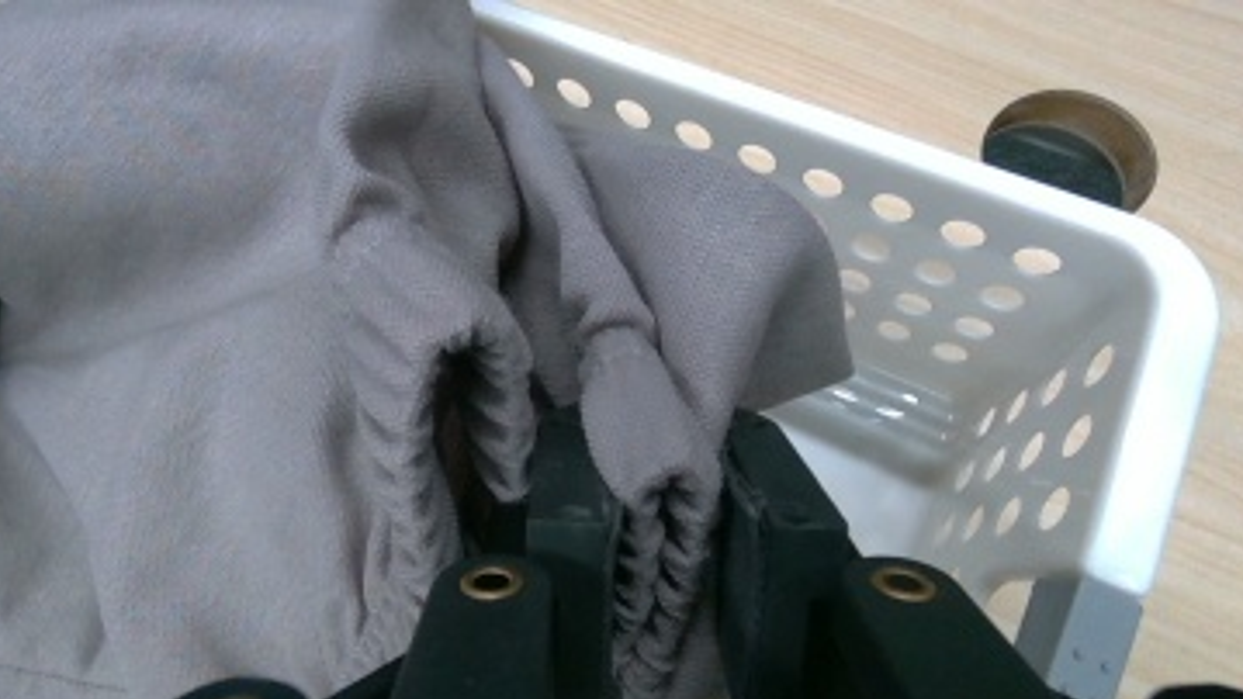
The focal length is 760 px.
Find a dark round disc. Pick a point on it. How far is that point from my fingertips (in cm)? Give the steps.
Where the fingertips would meet: pixel (643, 458), depth ≈ 11.2 cm
Dark round disc: pixel (1068, 147), depth ≈ 23.5 cm
Forward = object depth − fingertip depth = 23.5 − 11.2 = 12.3 cm
Right of the fingertips ≈ 14.3 cm
Down from the fingertips ≈ -9.1 cm
Straight-line distance = √(forward² + right² + down²) = √(12.3² + 14.3² + (-9.1)²) = 20.9 cm
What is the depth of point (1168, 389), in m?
0.127
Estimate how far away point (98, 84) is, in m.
0.144
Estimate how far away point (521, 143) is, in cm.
11.3
